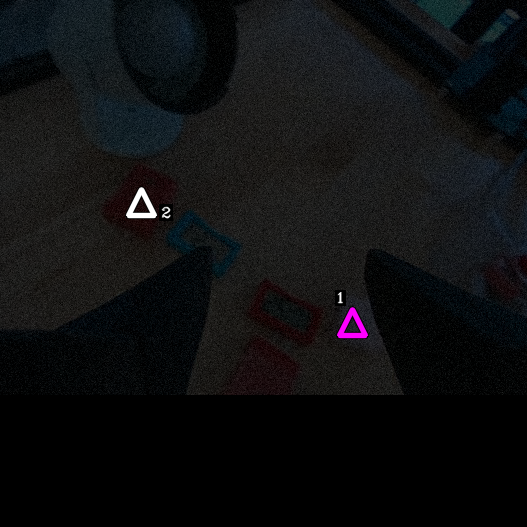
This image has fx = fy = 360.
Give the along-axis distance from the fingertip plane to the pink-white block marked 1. 16.6 centimetres.
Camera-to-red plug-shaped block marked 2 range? 31.6 centimetres.
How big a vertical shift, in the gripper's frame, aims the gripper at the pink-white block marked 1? Down 15.5 centimetres.
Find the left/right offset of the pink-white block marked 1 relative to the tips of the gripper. Right 7.7 centimetres.
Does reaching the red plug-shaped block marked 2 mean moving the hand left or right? Left.
